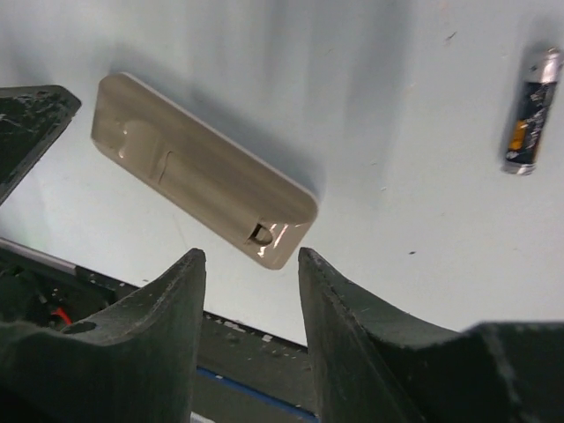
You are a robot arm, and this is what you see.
Looking at this photo, what's the depth of the spot at column 185, row 359?
3.6 inches.
How far is the dark battery at column 531, row 115 from where the picture was taken?
5.5 inches.
Is it the spot at column 343, row 298 or the spot at column 367, row 39 that's closer to the camera?
The spot at column 343, row 298.
